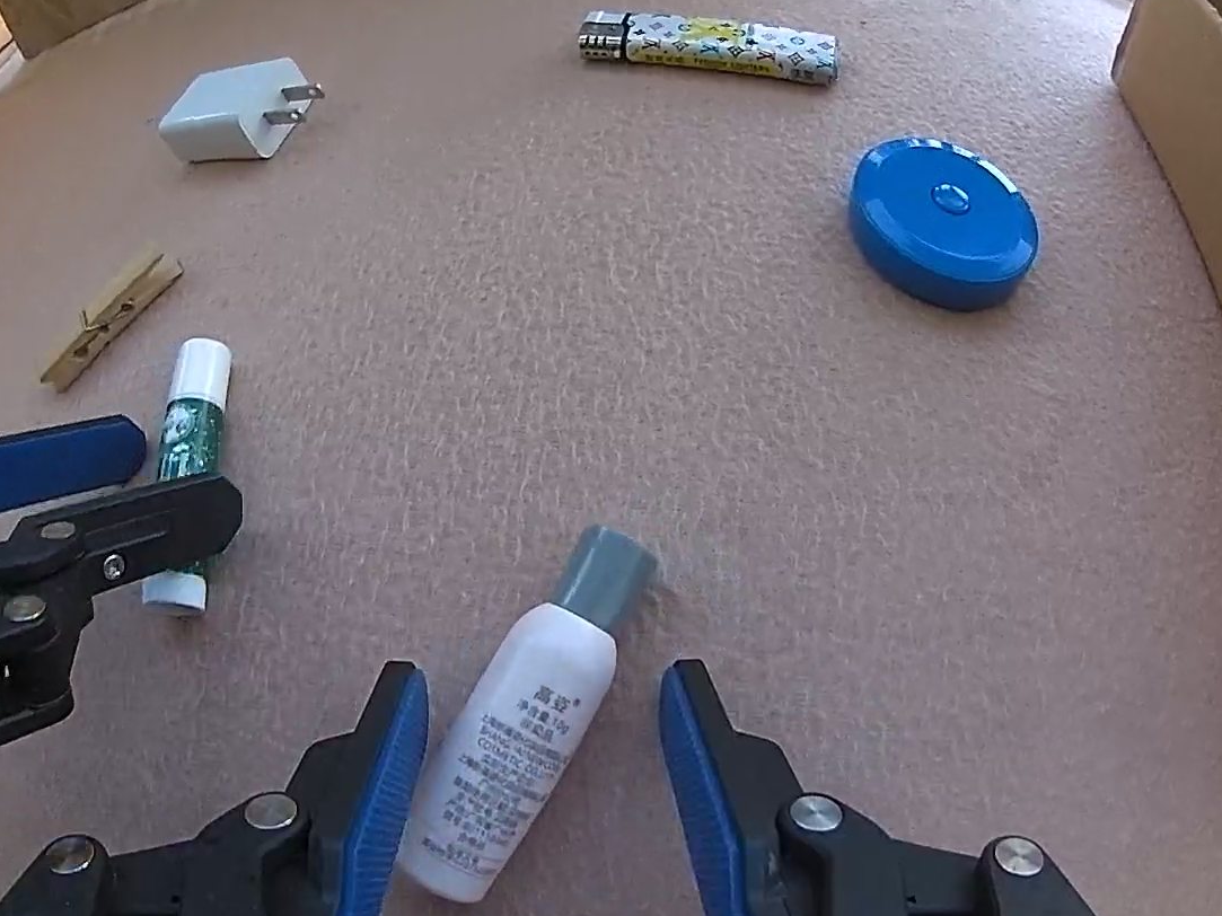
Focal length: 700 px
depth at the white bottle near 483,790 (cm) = 11
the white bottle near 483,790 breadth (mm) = 20
